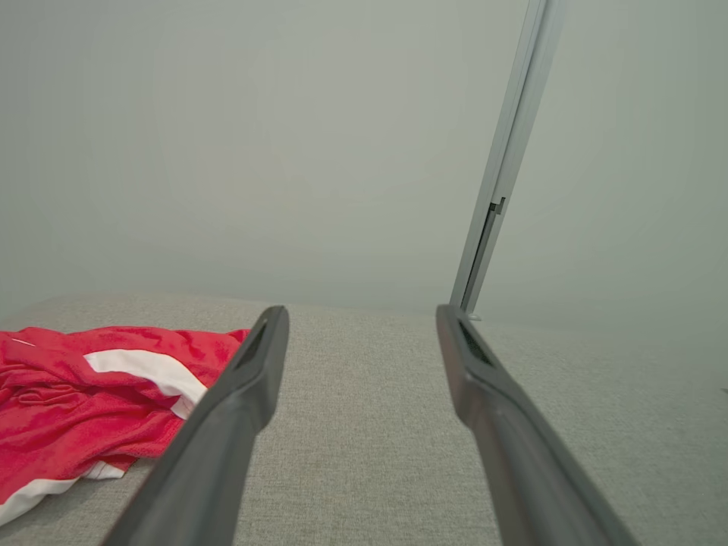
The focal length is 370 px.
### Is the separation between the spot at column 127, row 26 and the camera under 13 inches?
no

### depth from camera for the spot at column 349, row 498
8.8 inches

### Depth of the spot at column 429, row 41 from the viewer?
24.6 inches

